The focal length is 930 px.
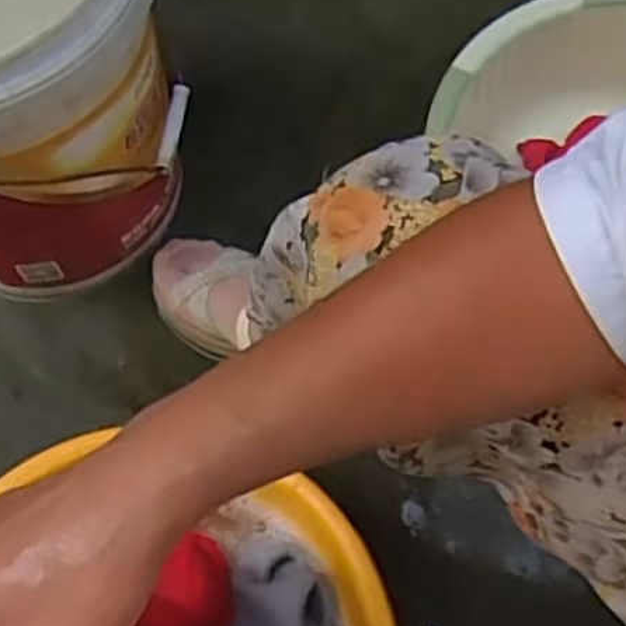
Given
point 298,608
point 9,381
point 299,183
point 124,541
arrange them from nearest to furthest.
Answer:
point 124,541 → point 298,608 → point 9,381 → point 299,183

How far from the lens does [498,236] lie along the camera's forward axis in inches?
13.24

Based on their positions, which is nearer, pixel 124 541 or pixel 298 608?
pixel 124 541

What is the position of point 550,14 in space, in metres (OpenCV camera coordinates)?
(0.225, -0.282, 0.880)

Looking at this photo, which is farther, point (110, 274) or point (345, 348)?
point (110, 274)

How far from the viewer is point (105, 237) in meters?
0.89

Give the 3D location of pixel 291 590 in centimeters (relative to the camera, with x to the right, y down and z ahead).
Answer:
(-1.6, 20.9, 70.6)

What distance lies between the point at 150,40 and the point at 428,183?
44.4cm

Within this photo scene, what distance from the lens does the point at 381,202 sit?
0.40 meters

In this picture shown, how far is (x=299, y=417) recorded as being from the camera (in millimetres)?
322

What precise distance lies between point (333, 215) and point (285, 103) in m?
0.60

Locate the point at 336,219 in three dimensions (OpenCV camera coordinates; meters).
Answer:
(0.010, -0.041, 0.413)

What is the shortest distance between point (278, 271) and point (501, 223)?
0.21 meters

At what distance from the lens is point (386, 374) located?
1.068 feet

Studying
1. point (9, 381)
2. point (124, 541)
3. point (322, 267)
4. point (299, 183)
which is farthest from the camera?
point (299, 183)

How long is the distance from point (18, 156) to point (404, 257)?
438 millimetres

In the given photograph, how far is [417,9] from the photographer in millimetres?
1058

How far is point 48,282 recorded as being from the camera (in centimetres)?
87.3

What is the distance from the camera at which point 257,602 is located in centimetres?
70.1

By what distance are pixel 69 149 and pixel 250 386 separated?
17.42 inches

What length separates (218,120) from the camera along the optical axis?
95.5cm

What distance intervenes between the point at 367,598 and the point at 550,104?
0.57 m

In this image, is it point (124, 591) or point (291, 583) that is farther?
point (291, 583)
